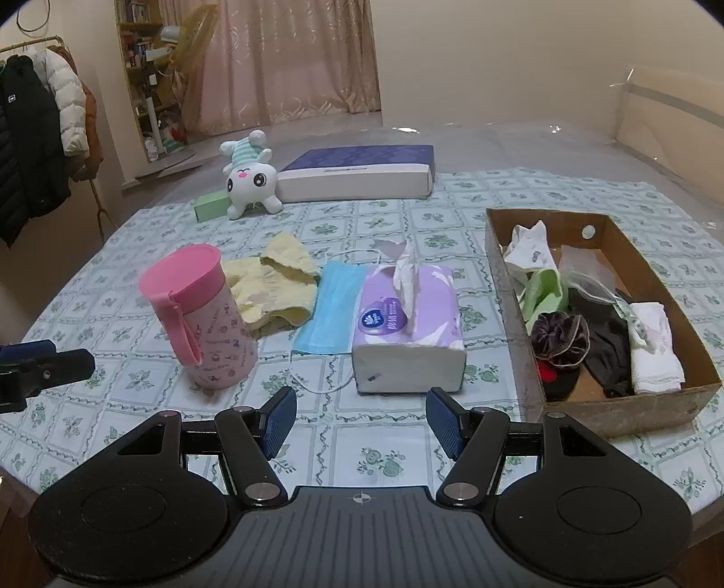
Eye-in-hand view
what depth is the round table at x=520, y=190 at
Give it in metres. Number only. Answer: 0.659
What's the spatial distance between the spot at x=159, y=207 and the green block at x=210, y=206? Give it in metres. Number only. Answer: 0.303
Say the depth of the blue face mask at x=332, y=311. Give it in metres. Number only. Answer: 0.424
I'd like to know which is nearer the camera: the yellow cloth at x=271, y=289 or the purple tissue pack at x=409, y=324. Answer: purple tissue pack
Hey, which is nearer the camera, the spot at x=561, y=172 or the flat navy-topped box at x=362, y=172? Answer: flat navy-topped box at x=362, y=172
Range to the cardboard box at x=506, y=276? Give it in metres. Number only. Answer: 0.348
